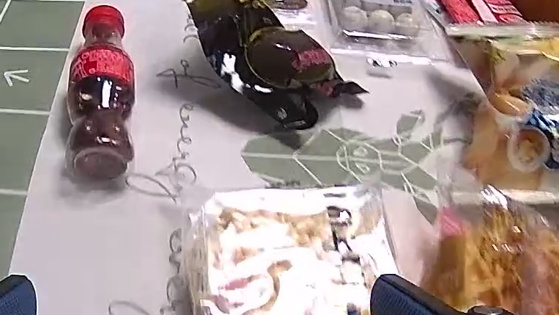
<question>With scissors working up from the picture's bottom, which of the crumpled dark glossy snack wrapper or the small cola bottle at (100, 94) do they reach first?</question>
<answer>The small cola bottle</answer>
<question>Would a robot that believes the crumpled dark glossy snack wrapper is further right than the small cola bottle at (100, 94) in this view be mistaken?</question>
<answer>No</answer>
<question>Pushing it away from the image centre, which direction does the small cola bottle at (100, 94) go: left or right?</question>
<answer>Left</answer>
